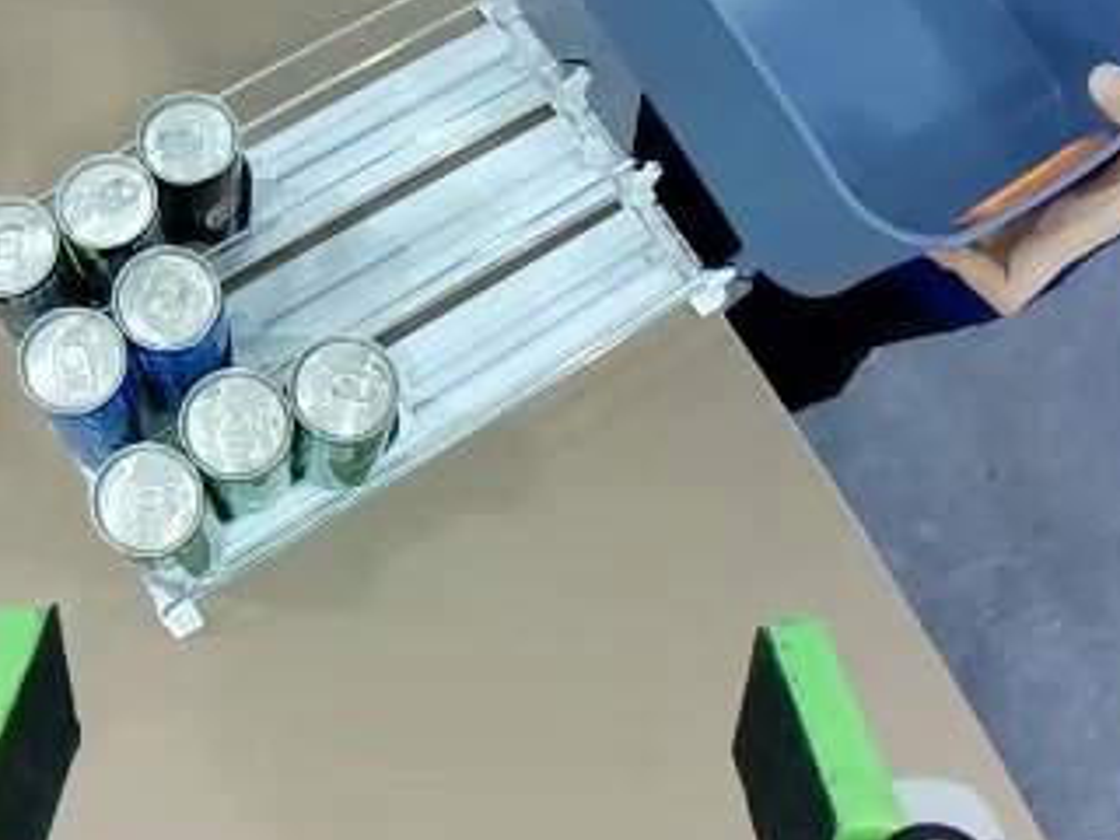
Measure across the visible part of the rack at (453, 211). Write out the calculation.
Actual size ~ 26.1 cm
Edges: (225, 92), (446, 449)
Size in pixels = sqrt((446 - 225)**2 + (449 - 92)**2) = 420 px
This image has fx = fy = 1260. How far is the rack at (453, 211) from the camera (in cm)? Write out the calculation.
Distance from the camera = focal length * actual size / size in pixels = 1260 * 26.1 / 420 = 78.3 cm
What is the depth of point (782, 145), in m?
0.461
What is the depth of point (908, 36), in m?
0.543
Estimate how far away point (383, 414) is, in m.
0.574
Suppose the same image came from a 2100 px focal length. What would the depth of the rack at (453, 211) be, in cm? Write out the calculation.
Distance from the camera = focal length * actual size / size in pixels = 2100 * 26.1 / 420 = 130.5 cm
